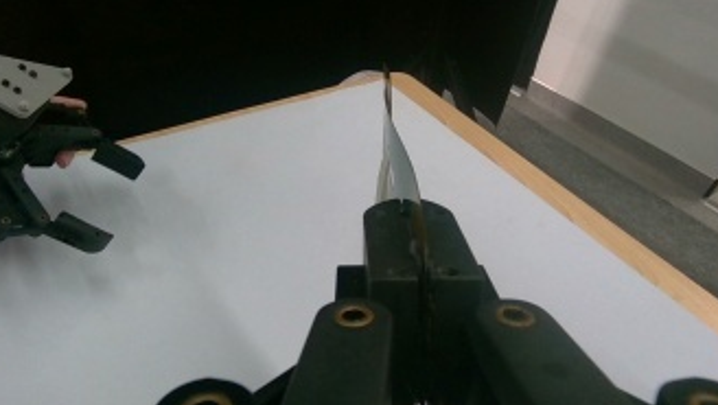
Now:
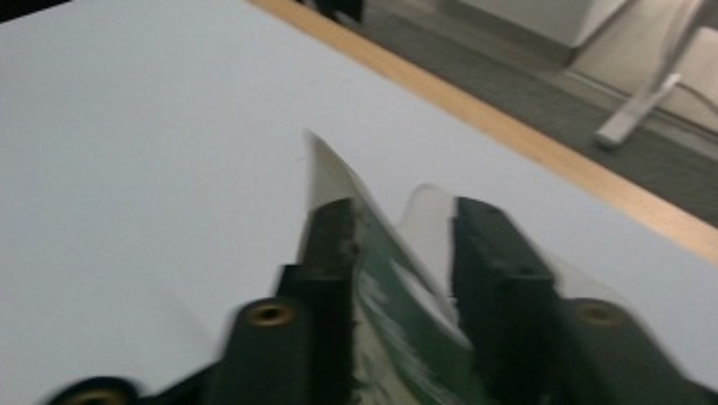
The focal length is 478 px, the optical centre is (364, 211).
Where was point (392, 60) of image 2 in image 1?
[577, 202]
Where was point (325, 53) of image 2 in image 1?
[517, 188]
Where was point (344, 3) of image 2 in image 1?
[483, 104]
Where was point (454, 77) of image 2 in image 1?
[581, 188]
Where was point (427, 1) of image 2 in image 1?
[560, 108]
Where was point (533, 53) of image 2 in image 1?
[667, 177]
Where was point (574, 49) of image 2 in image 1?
[717, 181]
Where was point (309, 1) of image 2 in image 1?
[449, 94]
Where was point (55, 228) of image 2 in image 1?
[285, 323]
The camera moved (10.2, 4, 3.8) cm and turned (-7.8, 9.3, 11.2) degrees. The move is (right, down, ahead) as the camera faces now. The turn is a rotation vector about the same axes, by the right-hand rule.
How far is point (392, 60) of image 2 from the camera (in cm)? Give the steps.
Same point in image 1: (577, 202)
Lens distortion: small
Corrected for the turn = (577, 202) rotated by (7.8, -9.3, -11.2) degrees = (481, 106)
Shift in x = 481 − 392 = 89 px
Pixels from centre = 481 − 364 = 117 px
Depth = (focal length × move right − pixels from centre × move ahead) ÷ shift = (478 × 10.2 − 117 × 3.8) ÷ 89 = (4875.6 − 444.6) ÷ 89 = 4431 ÷ 89 = 49.8 cm
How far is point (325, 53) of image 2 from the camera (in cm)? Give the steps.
Same point in image 1: (517, 188)
Lens distortion: small
Corrected for the turn = (517, 188) rotated by (7.8, -9.3, -11.2) degrees = (424, 103)
Shift in x = 424 − 325 = 99 px
Pixels from centre = 424 − 364 = 60 px
Depth = (focal length × move right − pixels from centre × move ahead) ÷ shift = (478 × 10.2 − 60 × 3.8) ÷ 99 = (4875.6 − 228) ÷ 99 = 4647.6 ÷ 99 = 46.9 cm
